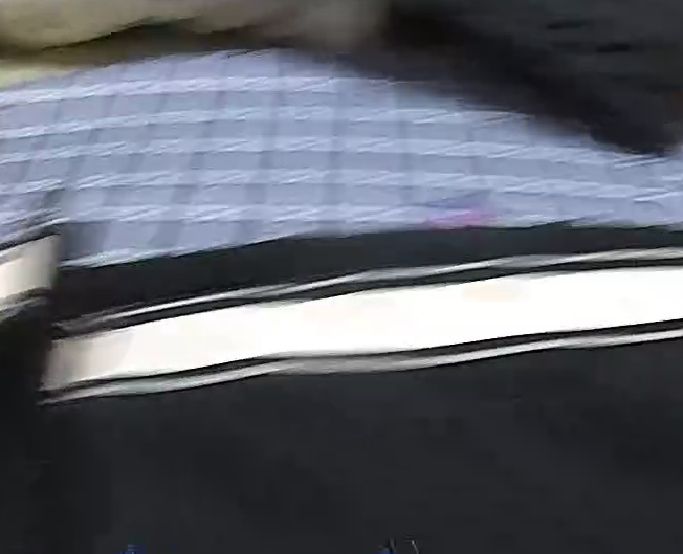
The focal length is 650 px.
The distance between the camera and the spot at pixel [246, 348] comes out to 26 cm.
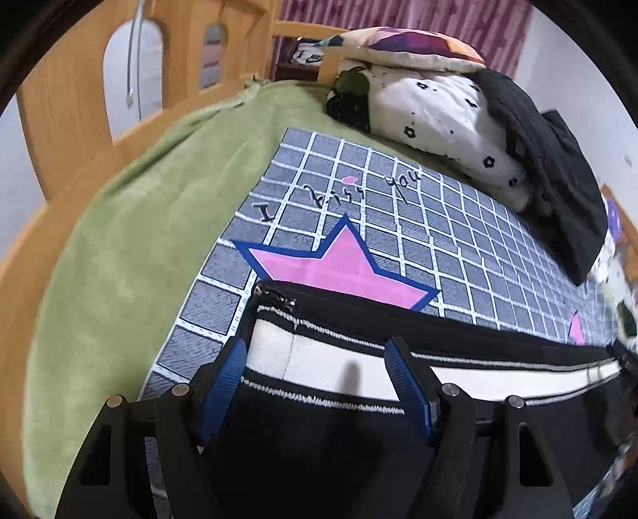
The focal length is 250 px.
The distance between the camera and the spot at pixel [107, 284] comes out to 15 cm.
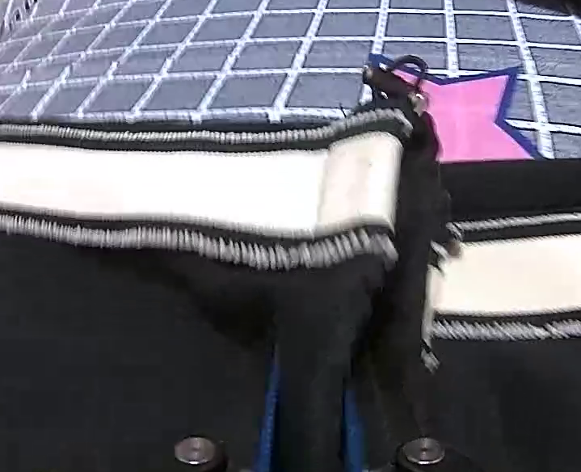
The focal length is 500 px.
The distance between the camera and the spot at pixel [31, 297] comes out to 16 cm.
